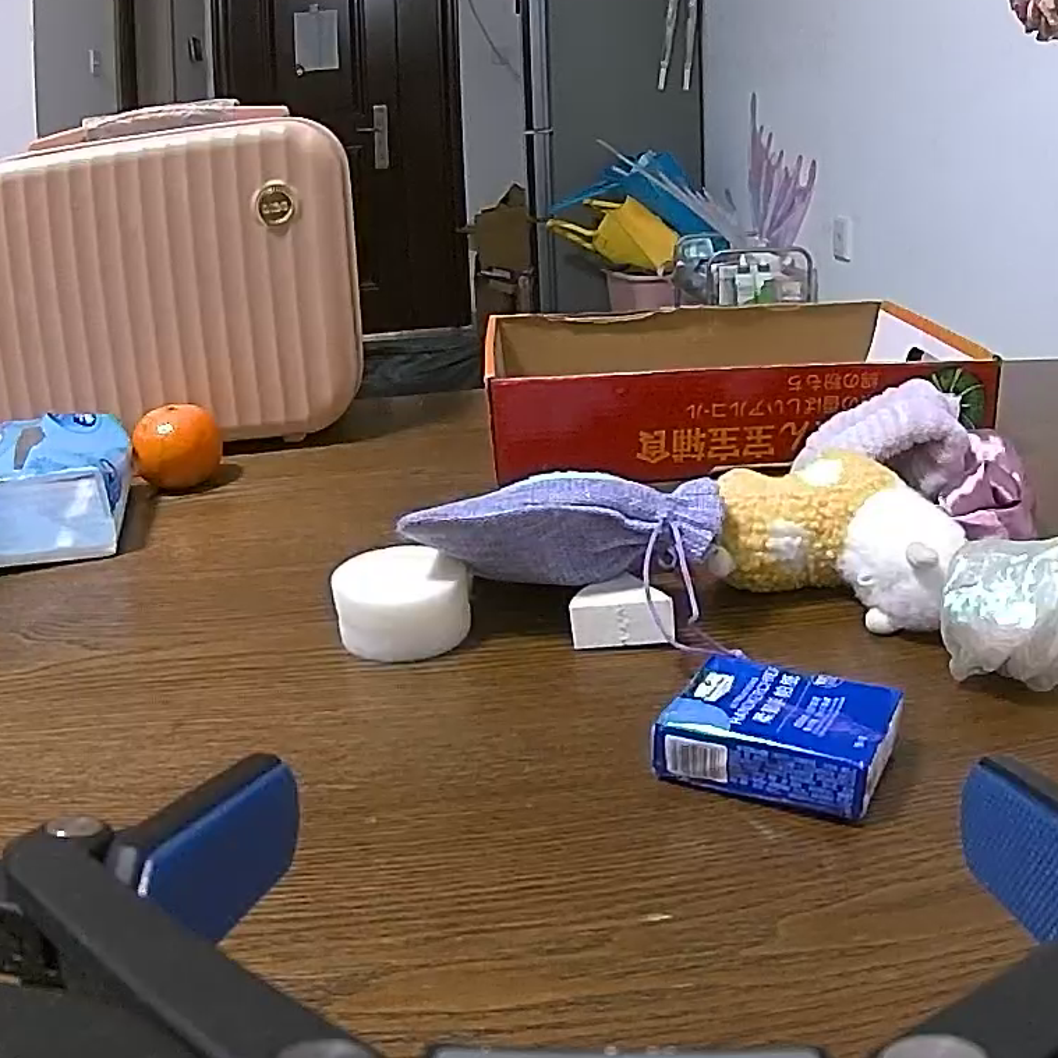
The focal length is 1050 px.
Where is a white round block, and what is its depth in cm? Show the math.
Position in the image: (402, 600)
Opposite edges: (335, 603), (469, 603)
Apparent size = 469 - 335 = 134 px
Physical size ≈ 5.7 cm
Distance from the camera = focal length * physical size / apparent size = 1050 * 5.7 / 134 = 44.7 cm
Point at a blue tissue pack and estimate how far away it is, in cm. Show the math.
Position in the image: (750, 732)
Opposite edges: (665, 707), (888, 759)
Apparent size = sqrt((888 - 665)^2 + (759 - 707)^2) = 229 px
Physical size ≈ 7.6 cm
Distance from the camera = focal length * physical size / apparent size = 1050 * 7.6 / 229 = 34.8 cm
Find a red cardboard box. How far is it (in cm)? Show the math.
Position in the image: (680, 392)
Opposite edges: (488, 403), (1000, 380)
Apparent size = sqrt((1000 - 488)^2 + (403 - 380)^2) = 513 px
Physical size ≈ 32.2 cm
Distance from the camera = focal length * physical size / apparent size = 1050 * 32.2 / 513 = 65.9 cm
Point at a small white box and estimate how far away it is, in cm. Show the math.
Position in the image: (619, 612)
Opposite edges: (571, 615), (673, 608)
Apparent size = sqrt((673 - 571)^2 + (615 - 608)^2) = 102 px
Physical size ≈ 4.3 cm
Distance from the camera = focal length * physical size / apparent size = 1050 * 4.3 / 102 = 44.3 cm
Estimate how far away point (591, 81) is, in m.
3.078
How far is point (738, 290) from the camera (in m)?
2.215
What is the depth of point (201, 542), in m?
0.561
